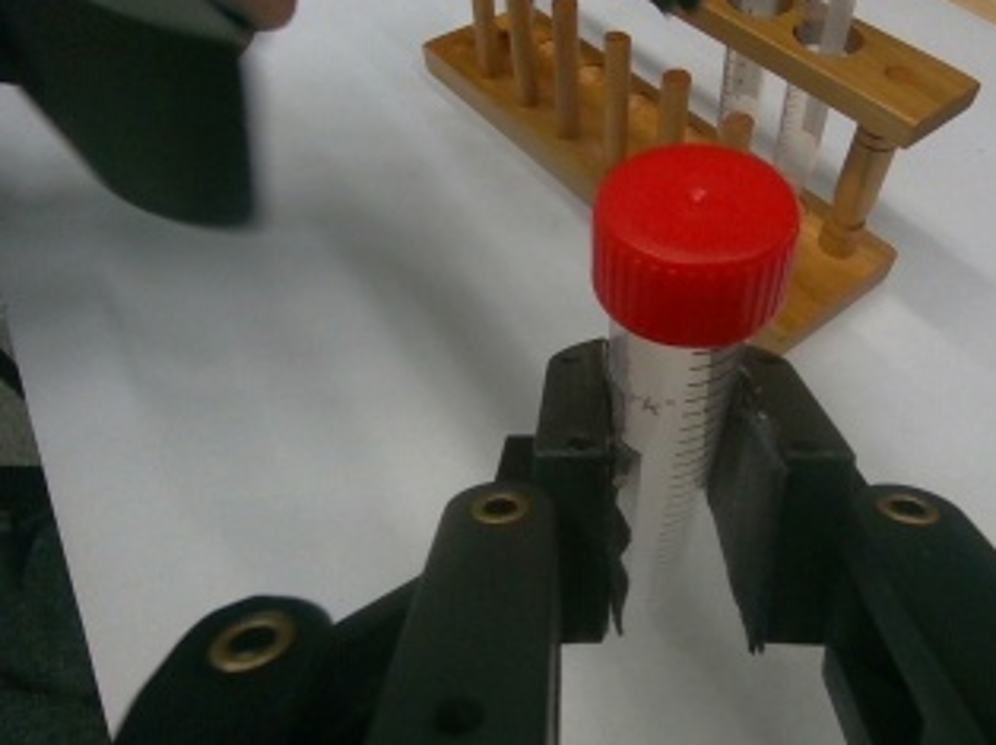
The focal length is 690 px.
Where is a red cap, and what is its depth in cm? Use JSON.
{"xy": [696, 213], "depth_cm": 5.7}
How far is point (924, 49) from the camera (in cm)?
37.8
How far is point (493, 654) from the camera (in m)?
0.05
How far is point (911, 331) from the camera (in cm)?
26.0
